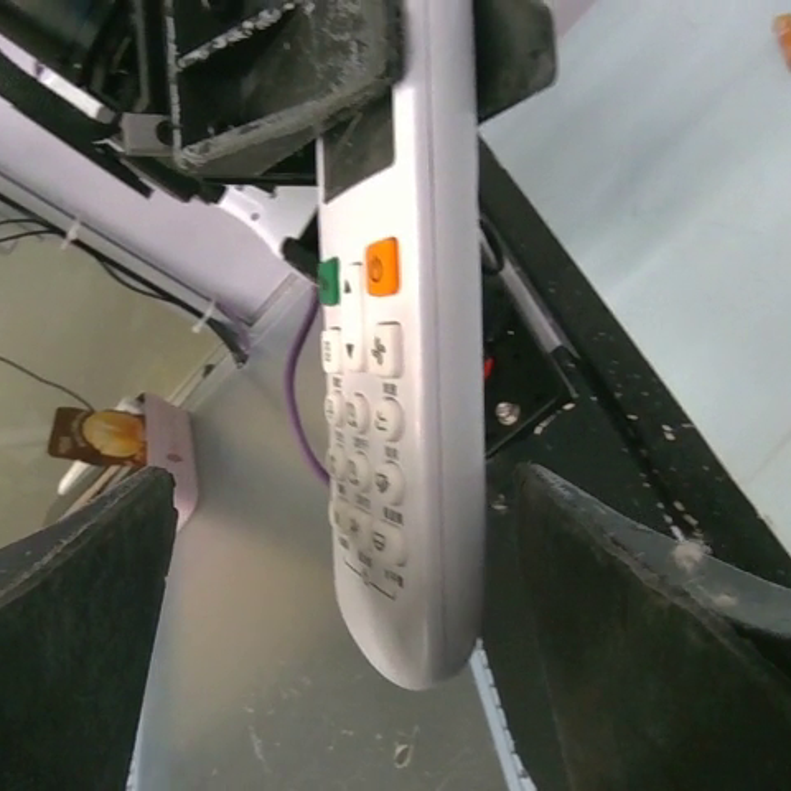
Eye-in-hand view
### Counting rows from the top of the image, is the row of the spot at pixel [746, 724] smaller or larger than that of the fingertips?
larger

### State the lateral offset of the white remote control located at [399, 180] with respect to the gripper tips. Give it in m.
right by 0.009 m

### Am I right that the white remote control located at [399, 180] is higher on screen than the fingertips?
yes

